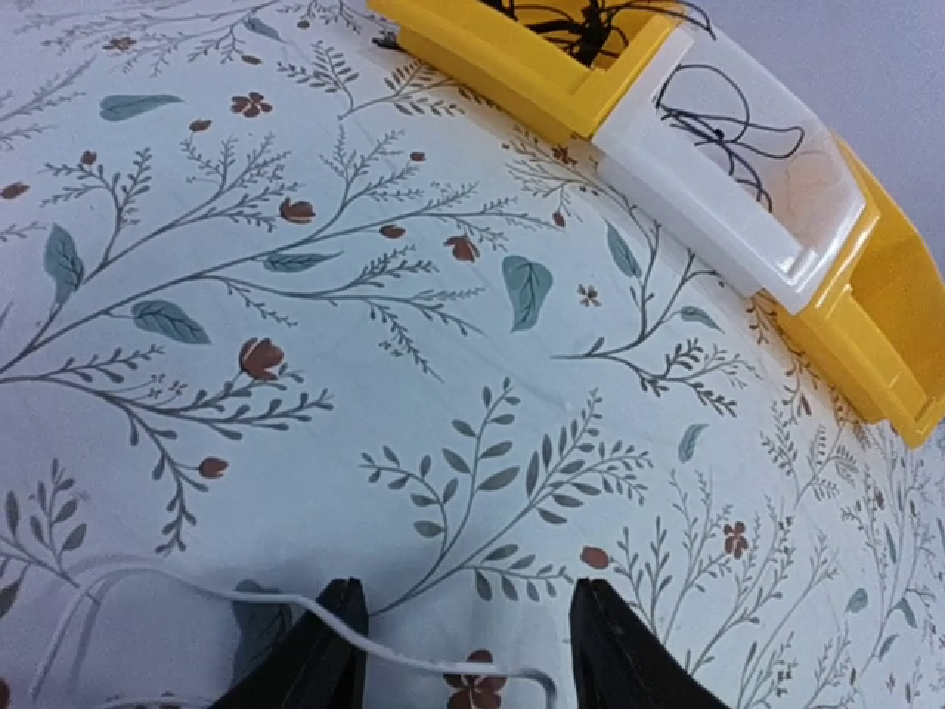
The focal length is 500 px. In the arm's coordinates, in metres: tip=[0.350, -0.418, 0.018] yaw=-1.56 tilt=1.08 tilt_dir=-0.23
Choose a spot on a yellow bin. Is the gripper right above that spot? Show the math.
Yellow bin: at (474, 43)
Spot straight below the gripper: (444, 606)
Gap right in the image ~ -0.007 m, ignoring height (the point only appears right of the landing spot because of the viewpoint)
Gap up in the image ~ 0.200 m
Image right, in the arm's axes = (cos(yaw), sin(yaw)) = (cos(-1.56), sin(-1.56)) = (0.011, -1.000)
Image up, in the arm's axes = (-sin(yaw), cos(yaw)) = (1.000, 0.011)
Move = gap right * image right + gap up * image up = -0.007 * (0.011, -1.000) + 0.200 * (1.000, 0.011) = (0.200, 0.009) m
Goal = tip + move = (0.350, -0.418) + (0.200, 0.009) = (0.550, -0.409) m
Distance to move = sqrt(0.200**2 + 0.009**2) = 0.200 m
Lined up (within 0.02 m)? 0.200 >= 0.02, so no
